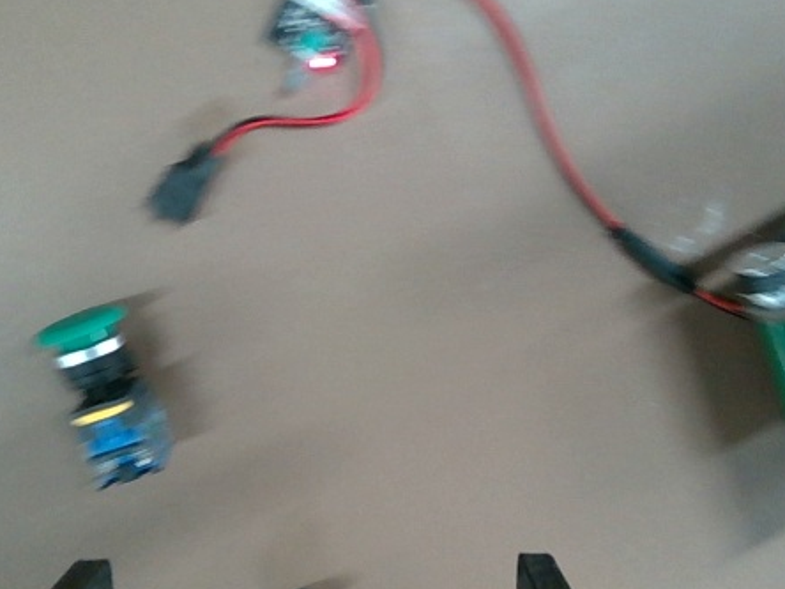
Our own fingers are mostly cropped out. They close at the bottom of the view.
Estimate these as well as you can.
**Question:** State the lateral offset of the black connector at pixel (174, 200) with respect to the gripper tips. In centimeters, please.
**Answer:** left: 7.6

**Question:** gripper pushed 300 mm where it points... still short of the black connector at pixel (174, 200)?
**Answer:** no

